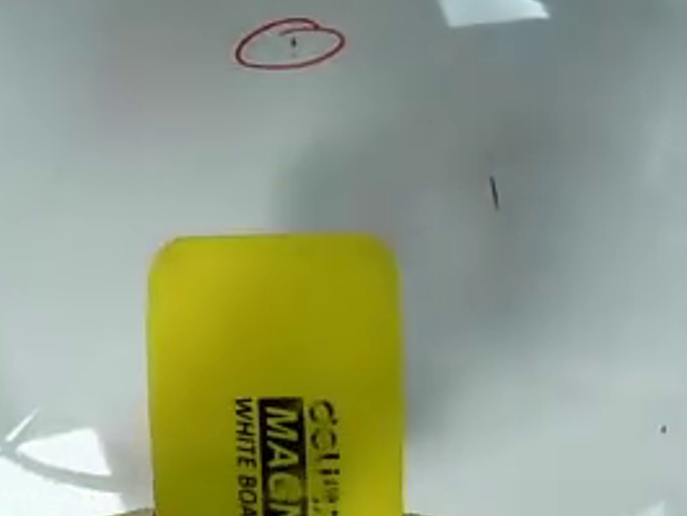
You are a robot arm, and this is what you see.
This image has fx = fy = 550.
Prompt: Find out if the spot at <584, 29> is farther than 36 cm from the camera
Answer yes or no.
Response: no

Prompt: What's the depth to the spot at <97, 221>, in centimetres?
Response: 19.1 cm

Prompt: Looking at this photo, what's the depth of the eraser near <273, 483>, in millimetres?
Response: 88 mm

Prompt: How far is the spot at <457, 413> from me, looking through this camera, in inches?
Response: 8.2 in

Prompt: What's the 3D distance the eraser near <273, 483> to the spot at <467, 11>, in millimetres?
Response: 215 mm

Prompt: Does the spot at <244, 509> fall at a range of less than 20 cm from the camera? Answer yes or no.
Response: yes

